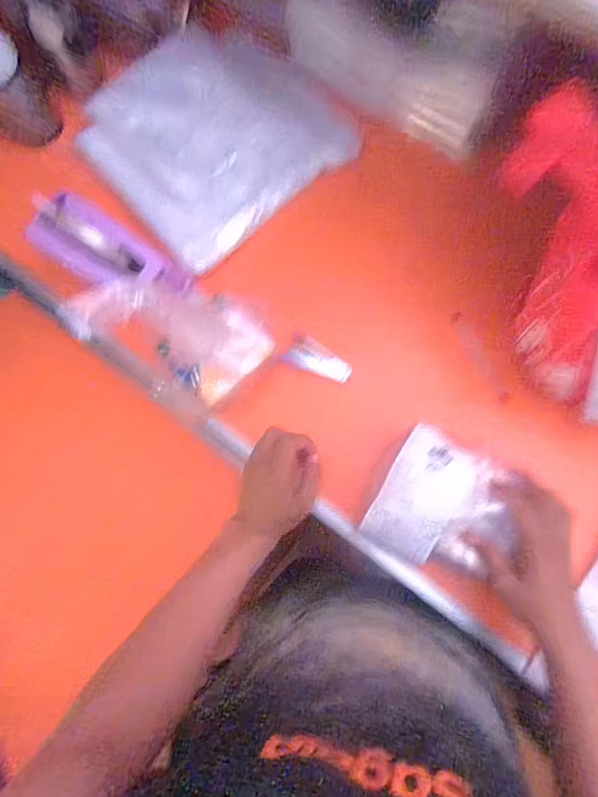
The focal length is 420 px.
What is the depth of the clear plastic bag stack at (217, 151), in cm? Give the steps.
Endpoints: (126, 205), (298, 72)
Physical size ≈ 30.9 cm
Size in pixels = sqrt((298 - 126)^2 + (205 - 72)^2) = 217 px
Depth = focal length * physical size / size in pixels = 420 * 30.9 / 217 = 59.8 cm
